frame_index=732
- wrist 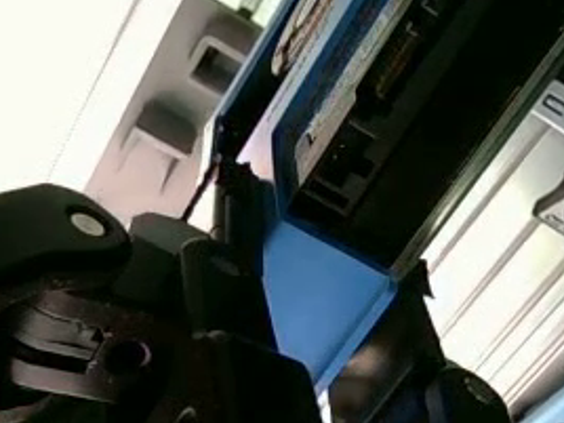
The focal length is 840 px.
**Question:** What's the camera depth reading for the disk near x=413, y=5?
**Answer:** About 13.7 centimeters.

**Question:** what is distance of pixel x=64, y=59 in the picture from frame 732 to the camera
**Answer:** About 52.8 centimeters.

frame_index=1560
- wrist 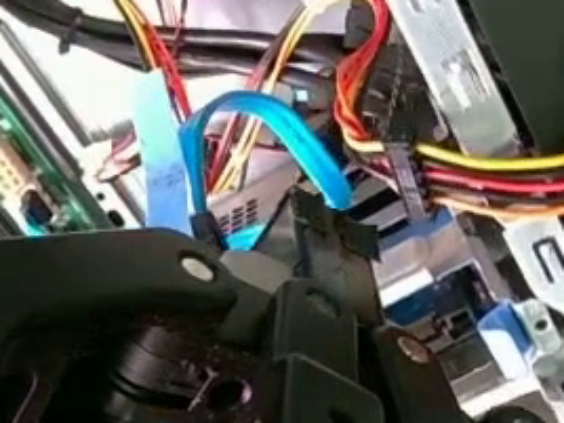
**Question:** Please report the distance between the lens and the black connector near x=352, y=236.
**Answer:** About 16.5 centimeters.

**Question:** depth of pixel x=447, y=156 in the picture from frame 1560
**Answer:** About 17.3 centimeters.

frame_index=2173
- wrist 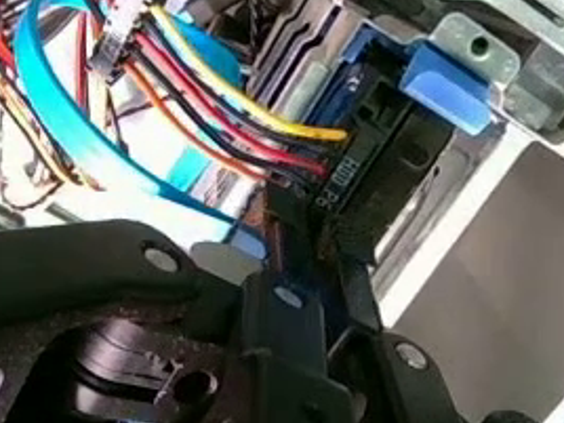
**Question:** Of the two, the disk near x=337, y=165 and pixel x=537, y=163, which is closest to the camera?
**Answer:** The disk near x=337, y=165.

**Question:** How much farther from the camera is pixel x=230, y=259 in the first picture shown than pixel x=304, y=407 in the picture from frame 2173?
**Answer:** 2.7 centimeters.

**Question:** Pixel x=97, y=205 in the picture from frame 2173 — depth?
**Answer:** About 31.3 centimeters.

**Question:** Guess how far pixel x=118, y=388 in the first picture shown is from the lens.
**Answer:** About 10.8 centimeters.

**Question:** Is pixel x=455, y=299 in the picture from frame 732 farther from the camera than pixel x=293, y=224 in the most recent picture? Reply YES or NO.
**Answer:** YES.

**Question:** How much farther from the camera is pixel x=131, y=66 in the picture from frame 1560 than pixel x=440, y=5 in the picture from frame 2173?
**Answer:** 13.5 centimeters.

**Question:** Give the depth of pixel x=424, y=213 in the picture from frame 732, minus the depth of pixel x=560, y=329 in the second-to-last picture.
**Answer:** -7.2 centimeters.

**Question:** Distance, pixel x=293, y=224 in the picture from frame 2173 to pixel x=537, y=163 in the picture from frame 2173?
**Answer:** About 15.2 centimeters.

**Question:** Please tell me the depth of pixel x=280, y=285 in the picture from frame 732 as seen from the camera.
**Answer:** About 13.8 centimeters.

